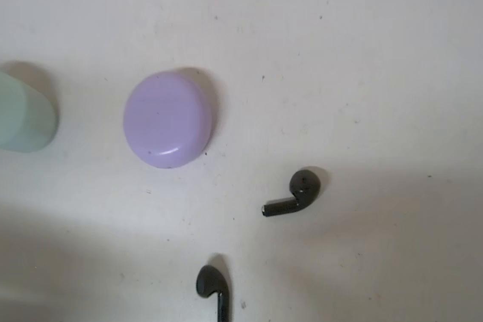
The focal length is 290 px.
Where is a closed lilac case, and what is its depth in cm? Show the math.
Position in the image: (169, 120)
Endpoints: (137, 85), (199, 155)
Apparent size = √((199 − 137)² + (155 − 85)²) = 94 px
Physical size ≈ 4.9 cm
Depth = focal length × physical size / apparent size = 290 × 4.9 / 94 = 15.1 cm
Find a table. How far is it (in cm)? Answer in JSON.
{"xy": [452, 85], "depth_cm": 14.3}
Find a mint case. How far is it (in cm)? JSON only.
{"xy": [4, 109], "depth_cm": 16.6}
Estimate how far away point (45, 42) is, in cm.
19.7
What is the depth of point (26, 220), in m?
0.184
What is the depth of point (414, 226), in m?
0.140
